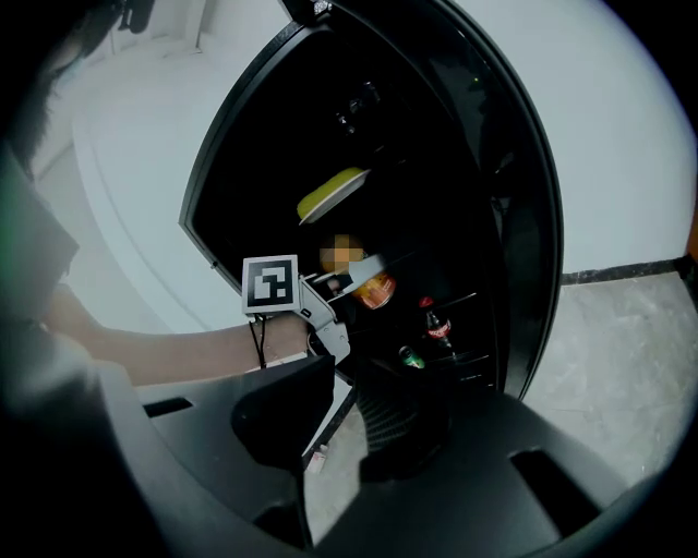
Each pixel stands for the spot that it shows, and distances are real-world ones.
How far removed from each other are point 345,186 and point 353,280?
0.142m

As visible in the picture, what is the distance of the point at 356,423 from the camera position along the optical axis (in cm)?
76.5

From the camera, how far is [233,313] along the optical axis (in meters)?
0.568

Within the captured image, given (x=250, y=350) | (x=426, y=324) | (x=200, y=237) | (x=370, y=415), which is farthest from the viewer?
(x=426, y=324)

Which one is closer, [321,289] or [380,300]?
[321,289]

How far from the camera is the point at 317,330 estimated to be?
0.187m

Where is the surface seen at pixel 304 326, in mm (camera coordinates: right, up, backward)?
(-54, -60, -191)

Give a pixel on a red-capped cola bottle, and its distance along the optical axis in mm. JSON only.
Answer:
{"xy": [437, 324], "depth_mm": 333}

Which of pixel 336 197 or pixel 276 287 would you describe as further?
pixel 336 197

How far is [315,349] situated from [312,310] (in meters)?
0.051

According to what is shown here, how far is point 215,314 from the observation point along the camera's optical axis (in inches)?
20.65

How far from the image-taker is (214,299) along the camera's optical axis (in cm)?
52.8

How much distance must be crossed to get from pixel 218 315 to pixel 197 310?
0.083 m

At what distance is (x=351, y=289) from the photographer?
0.201 metres

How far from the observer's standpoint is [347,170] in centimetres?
25.6

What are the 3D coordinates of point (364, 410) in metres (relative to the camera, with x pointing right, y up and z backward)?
(0.010, -0.090, -0.094)

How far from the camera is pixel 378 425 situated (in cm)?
7.8

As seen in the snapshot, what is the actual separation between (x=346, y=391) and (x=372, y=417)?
941 millimetres
